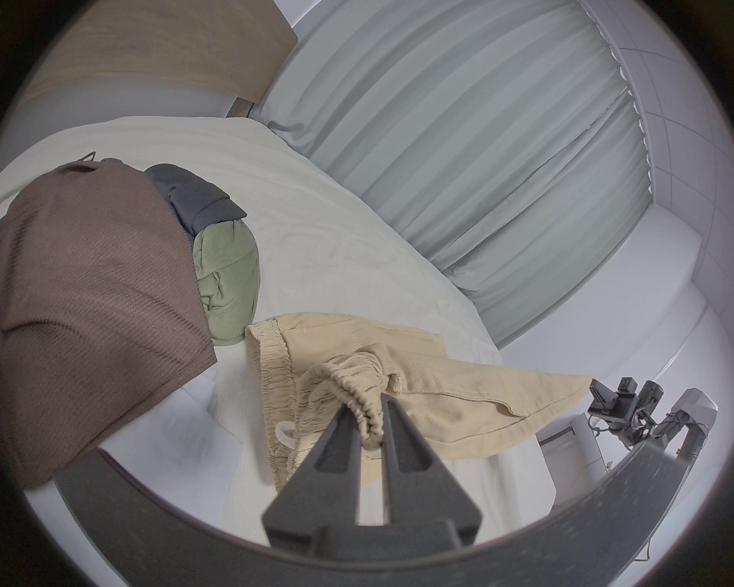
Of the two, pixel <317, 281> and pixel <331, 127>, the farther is pixel <331, 127>.
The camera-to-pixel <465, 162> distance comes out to 0.90 metres.
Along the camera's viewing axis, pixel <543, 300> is 1.49 metres out.
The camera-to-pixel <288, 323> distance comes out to 0.21 metres.
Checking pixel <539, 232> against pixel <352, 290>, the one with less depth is pixel <352, 290>.
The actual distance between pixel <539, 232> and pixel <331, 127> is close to 1.50 metres.
